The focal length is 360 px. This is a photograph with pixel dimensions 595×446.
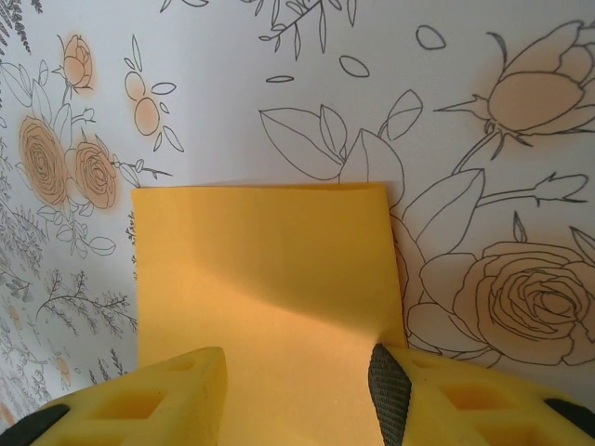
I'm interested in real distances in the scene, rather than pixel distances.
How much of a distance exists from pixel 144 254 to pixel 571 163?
13.0 cm

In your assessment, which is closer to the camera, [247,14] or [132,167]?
[247,14]

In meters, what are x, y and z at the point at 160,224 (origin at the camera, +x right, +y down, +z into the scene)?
(-0.048, 0.001, 0.125)

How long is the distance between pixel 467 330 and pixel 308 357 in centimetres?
4.5

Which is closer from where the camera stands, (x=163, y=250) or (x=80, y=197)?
(x=163, y=250)

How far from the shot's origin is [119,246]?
0.14m

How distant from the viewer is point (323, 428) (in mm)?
108

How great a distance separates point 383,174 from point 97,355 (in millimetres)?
181

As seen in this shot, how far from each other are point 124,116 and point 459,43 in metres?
0.10

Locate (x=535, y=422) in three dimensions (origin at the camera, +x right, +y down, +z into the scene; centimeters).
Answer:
(3.8, 3.2, 5.7)

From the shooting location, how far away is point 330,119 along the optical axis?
0.08 meters

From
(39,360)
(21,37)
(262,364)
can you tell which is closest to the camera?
(262,364)

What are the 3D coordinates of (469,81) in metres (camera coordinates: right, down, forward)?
(0.031, -0.026, 0.065)

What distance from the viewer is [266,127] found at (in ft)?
0.30

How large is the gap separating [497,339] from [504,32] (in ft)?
0.19

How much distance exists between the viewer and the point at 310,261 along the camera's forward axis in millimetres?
94

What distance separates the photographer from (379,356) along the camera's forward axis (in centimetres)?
8.9

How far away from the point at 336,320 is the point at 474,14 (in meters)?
0.07

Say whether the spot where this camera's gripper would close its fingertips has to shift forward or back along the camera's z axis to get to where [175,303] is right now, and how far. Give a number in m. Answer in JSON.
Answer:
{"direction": "forward", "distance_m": 0.038}

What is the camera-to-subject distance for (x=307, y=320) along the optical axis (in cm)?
10.0

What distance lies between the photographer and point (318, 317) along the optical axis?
9.8 centimetres

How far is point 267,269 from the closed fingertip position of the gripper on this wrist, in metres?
0.03

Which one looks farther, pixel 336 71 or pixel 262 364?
pixel 262 364

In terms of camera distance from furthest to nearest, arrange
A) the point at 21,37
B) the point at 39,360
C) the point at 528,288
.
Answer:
the point at 39,360 > the point at 21,37 > the point at 528,288

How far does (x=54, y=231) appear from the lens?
17.3 cm

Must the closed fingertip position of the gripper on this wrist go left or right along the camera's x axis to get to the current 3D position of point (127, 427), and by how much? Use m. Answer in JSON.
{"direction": "left", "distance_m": 0.029}

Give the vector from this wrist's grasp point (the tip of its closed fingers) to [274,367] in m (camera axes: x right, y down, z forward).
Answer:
(-0.009, 0.009, 0.019)
